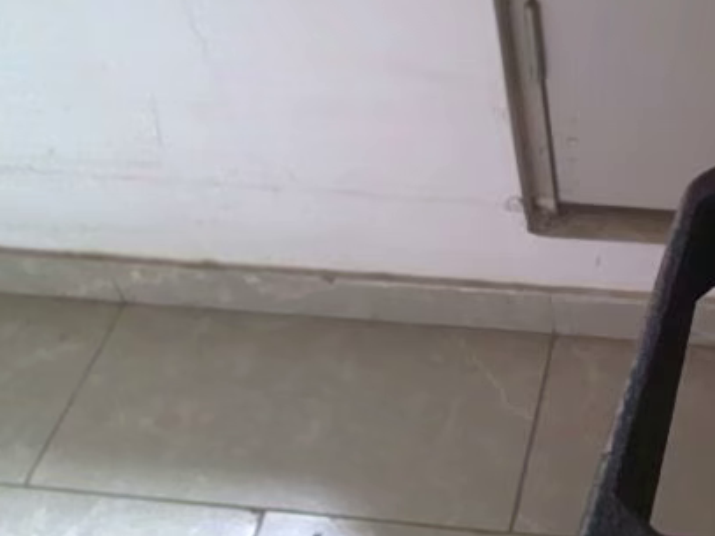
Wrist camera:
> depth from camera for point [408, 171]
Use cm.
Approximately 136.2 centimeters.
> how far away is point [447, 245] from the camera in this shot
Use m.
Approximately 1.437 meters.
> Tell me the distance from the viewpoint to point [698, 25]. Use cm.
Approximately 112.3 centimeters.
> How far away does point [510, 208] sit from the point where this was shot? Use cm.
Approximately 135.8 centimeters.
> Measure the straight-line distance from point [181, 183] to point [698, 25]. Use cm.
Approximately 67.4 centimeters.
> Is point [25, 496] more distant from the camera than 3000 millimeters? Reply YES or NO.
NO.
